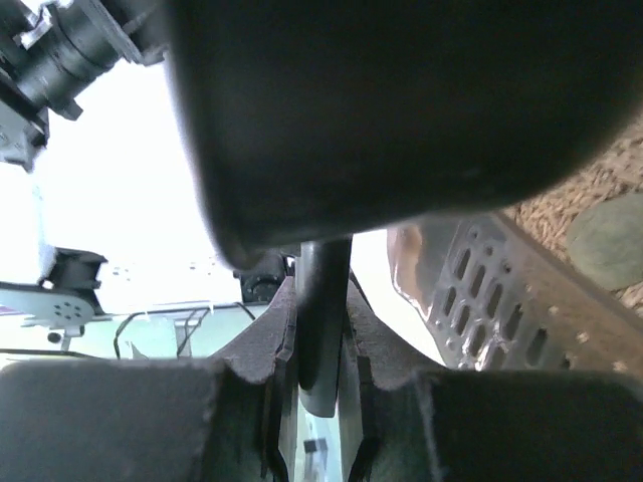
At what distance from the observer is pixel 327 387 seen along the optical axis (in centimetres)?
11.3

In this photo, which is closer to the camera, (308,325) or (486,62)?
(486,62)

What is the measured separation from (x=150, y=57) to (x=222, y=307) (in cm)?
72.6

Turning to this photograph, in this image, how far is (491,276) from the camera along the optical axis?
12.7 cm

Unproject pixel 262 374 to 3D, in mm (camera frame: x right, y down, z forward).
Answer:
(-11, 24, 70)

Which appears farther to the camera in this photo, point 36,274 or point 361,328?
point 36,274

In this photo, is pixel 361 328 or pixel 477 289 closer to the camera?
pixel 361 328

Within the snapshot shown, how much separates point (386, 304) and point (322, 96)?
378mm

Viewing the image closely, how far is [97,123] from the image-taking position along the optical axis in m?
0.74

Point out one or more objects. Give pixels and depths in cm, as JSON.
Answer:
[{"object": "scoop", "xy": [501, 301], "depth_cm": 12.2}]

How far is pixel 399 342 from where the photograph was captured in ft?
0.30

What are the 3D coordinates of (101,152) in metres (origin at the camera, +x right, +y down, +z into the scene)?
(-0.439, -0.175, 0.768)

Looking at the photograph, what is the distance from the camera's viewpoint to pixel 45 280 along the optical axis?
52.1 centimetres

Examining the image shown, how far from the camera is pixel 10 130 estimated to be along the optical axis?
1.230 ft

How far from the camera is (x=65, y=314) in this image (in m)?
0.53

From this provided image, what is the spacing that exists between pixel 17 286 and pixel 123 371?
60.4 cm

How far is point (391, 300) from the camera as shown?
0.40 m
